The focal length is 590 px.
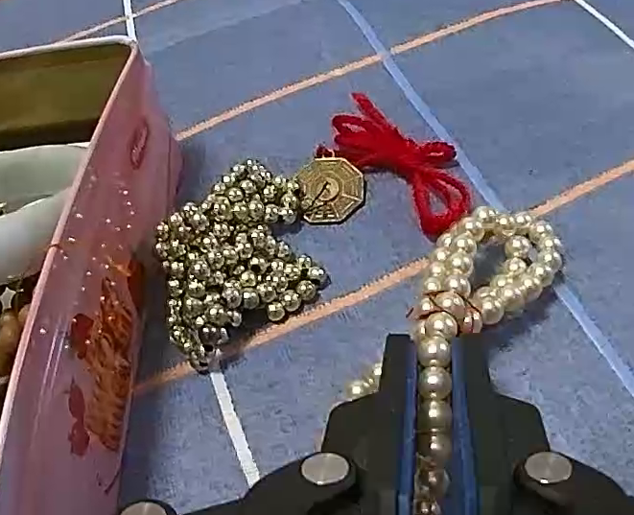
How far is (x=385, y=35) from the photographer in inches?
8.60

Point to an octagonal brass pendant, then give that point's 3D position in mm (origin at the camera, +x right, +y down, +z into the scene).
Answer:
[331,190], at (4, -20, 177)

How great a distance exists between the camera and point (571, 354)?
0.136 metres

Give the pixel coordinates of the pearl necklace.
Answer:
[488, 269]

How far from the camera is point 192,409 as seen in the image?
0.478 feet

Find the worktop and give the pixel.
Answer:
(517, 0)

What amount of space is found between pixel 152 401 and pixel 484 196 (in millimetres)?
111

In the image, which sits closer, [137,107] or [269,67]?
[137,107]

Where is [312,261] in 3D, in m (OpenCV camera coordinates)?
(-0.001, 0.001, 0.163)

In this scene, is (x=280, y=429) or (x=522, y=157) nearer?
(x=280, y=429)

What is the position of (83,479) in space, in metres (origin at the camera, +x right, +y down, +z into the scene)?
(-0.054, 0.050, 0.120)

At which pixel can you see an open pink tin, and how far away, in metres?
[75, 335], 0.124 metres

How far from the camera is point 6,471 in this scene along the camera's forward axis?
9.3cm

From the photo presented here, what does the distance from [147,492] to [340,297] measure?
2.85 inches

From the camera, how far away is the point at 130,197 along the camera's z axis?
0.513 feet

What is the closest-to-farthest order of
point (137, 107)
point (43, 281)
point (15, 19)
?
point (43, 281), point (137, 107), point (15, 19)

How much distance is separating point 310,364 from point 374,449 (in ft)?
0.205

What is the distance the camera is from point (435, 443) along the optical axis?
0.347 feet

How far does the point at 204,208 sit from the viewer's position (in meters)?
0.161

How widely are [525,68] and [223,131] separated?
0.111 m

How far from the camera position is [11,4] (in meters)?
0.278
